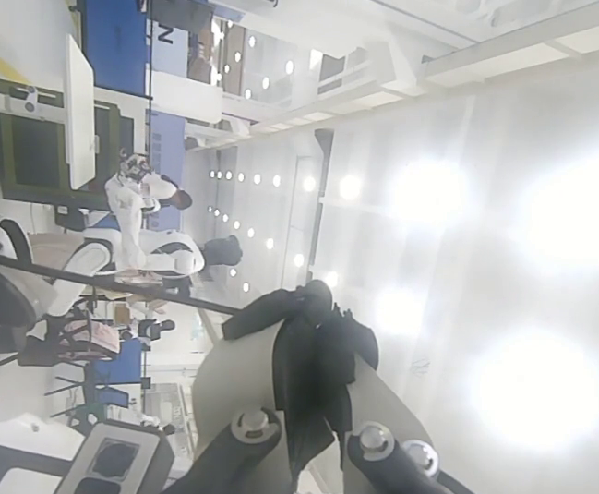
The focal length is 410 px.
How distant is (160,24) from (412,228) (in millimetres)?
3955

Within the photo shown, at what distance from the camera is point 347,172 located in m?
6.54

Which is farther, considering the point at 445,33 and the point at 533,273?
the point at 445,33

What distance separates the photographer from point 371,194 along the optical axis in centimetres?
611.6

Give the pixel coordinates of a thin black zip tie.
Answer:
(86, 279)

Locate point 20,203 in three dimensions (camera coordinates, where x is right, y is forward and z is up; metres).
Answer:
(-2.075, 3.380, 0.260)

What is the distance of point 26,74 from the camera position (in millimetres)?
3732

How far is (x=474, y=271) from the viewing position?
4.44m

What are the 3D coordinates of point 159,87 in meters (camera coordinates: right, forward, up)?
(-1.798, 6.126, 1.958)

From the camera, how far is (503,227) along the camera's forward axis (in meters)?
4.30

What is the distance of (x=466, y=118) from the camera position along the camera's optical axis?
5.13 metres

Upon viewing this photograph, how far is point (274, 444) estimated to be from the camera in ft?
0.27

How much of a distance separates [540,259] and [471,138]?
177.3 cm

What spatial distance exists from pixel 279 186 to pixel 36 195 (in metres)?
4.62

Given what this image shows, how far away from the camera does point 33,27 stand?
4.03 meters

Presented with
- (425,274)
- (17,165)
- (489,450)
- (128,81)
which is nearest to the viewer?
(17,165)

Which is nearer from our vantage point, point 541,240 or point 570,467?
point 570,467

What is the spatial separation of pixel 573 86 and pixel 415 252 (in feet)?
7.22
